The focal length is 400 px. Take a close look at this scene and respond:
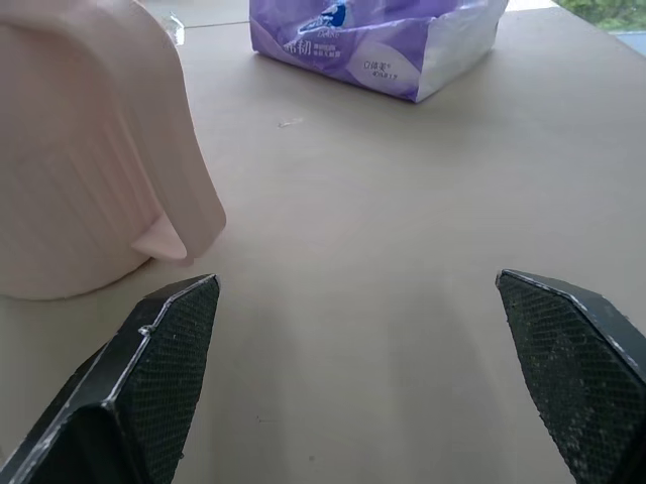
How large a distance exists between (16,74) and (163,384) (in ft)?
0.254

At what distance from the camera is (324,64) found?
0.235m

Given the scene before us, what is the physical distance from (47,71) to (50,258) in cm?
5.8

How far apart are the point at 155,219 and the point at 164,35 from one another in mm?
63

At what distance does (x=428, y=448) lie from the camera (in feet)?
0.318

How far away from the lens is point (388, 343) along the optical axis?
0.384 ft

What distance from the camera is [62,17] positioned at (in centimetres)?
8.2

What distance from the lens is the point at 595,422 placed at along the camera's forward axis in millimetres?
65

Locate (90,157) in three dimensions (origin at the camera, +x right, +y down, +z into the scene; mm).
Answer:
(-63, -23, 109)

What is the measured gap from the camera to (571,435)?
71mm

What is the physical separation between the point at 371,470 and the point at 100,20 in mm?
119

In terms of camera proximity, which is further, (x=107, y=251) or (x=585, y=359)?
(x=107, y=251)

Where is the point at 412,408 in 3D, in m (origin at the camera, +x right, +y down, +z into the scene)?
(0.025, 0.044, 0.104)

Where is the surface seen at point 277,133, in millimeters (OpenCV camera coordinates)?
(-20, -54, 198)

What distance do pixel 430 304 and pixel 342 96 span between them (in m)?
0.145

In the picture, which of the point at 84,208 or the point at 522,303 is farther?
the point at 84,208

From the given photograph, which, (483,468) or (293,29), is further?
(293,29)

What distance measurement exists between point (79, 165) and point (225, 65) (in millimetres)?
175

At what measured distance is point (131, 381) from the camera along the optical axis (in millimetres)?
60

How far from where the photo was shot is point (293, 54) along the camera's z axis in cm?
24.8

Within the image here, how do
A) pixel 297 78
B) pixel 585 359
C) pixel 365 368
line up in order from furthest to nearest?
pixel 297 78 → pixel 365 368 → pixel 585 359

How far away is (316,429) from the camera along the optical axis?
102 mm

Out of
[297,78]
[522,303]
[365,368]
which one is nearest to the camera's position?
[522,303]
